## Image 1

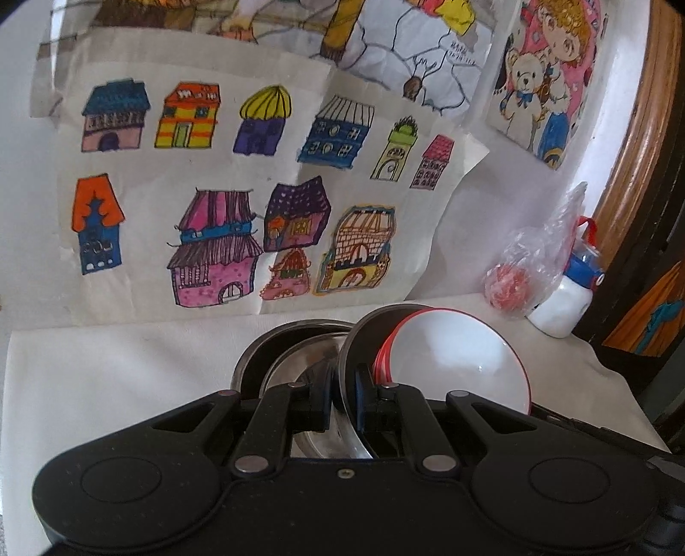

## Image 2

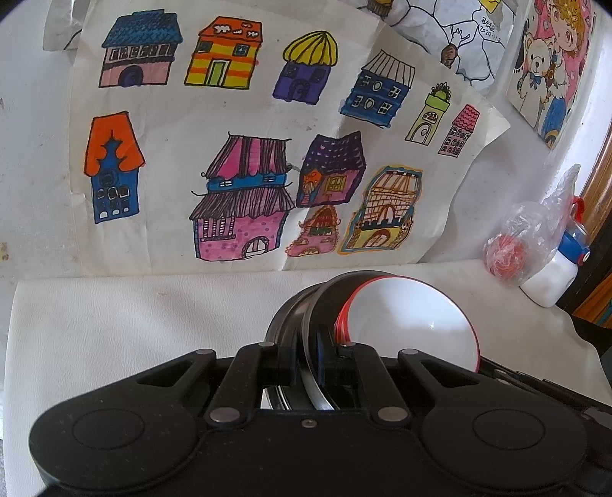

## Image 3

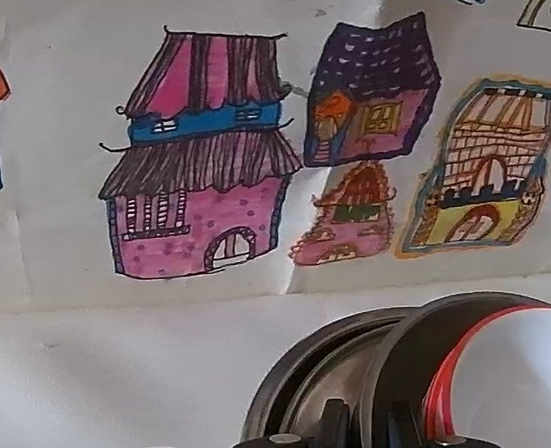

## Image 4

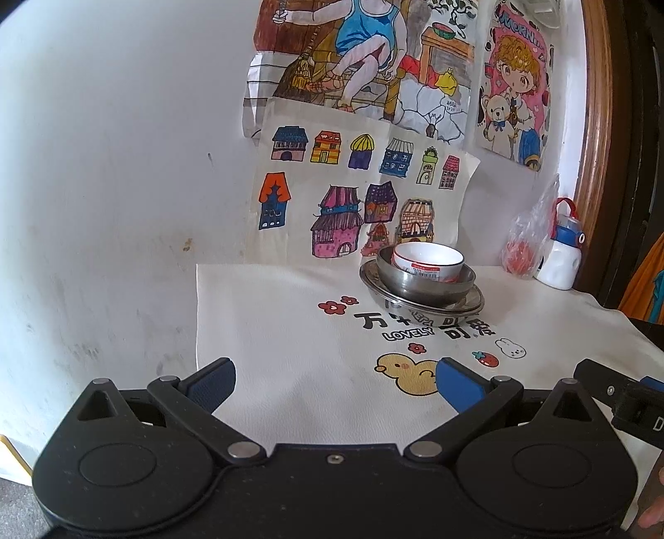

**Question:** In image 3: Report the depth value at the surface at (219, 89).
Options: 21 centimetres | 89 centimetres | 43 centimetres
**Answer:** 21 centimetres

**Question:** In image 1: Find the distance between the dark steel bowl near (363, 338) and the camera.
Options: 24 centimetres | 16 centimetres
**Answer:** 16 centimetres

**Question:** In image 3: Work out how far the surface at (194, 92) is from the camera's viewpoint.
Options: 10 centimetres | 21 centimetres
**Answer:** 21 centimetres

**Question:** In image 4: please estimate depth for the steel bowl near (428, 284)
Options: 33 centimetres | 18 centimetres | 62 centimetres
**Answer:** 33 centimetres

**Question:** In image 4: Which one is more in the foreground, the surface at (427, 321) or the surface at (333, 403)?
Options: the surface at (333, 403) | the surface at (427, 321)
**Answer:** the surface at (333, 403)

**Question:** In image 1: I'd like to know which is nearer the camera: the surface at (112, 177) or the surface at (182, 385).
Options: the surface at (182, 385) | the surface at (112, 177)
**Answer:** the surface at (112, 177)

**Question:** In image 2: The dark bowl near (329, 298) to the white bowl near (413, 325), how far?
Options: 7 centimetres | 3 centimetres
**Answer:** 7 centimetres

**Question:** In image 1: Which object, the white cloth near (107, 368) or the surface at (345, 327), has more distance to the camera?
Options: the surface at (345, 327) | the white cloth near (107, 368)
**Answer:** the surface at (345, 327)

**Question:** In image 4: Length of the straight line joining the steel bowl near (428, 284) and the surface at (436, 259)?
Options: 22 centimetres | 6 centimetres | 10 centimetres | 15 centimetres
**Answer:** 6 centimetres

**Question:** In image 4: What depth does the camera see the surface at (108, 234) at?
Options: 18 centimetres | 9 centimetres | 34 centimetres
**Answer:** 34 centimetres

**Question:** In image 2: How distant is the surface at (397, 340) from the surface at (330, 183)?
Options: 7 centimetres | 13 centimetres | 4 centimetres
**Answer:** 13 centimetres

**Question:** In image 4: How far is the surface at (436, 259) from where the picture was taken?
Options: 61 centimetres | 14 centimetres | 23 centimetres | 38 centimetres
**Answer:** 38 centimetres

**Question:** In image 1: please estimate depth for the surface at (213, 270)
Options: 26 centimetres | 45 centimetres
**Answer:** 26 centimetres

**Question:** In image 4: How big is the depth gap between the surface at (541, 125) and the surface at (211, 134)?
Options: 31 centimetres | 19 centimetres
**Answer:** 19 centimetres

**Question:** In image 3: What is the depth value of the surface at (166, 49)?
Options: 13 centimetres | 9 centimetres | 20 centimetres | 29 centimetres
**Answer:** 20 centimetres

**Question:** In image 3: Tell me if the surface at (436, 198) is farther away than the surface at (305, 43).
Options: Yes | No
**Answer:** Yes

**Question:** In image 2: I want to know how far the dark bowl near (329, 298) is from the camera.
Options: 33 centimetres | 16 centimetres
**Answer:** 16 centimetres

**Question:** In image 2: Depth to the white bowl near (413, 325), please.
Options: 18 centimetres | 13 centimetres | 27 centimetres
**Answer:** 18 centimetres

